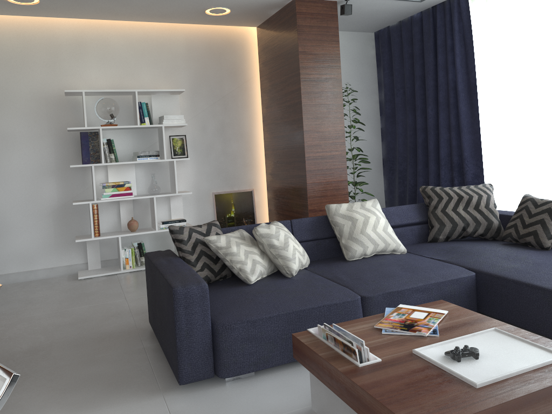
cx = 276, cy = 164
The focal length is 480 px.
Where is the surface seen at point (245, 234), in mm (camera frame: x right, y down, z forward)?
(-204, 462, 3132)

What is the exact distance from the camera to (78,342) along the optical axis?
2968mm

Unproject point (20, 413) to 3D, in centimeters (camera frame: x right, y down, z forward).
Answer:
(-115, 112, 214)

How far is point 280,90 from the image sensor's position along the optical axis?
16.3ft

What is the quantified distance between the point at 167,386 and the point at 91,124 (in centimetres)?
328

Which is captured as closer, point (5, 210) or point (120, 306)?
point (120, 306)

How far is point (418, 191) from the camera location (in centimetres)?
547

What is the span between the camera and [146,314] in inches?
135

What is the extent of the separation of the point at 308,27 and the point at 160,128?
1817mm

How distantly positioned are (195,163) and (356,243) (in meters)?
2.54

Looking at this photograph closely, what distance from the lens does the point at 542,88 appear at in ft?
13.4

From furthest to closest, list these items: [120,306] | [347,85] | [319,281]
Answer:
[347,85] > [120,306] > [319,281]

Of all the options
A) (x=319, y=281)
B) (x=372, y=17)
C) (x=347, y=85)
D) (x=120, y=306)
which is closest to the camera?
(x=319, y=281)

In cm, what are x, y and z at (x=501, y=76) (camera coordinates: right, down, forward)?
(212, -83, 449)

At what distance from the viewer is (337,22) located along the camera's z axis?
4.68 m

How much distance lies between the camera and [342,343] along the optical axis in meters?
1.78

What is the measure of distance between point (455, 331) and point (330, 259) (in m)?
1.58

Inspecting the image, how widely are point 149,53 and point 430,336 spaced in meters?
4.23

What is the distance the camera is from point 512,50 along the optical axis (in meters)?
4.29

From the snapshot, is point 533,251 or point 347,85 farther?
point 347,85

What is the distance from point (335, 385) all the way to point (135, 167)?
387cm

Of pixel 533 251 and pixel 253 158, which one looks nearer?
pixel 533 251

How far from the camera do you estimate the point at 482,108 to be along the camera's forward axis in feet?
15.5
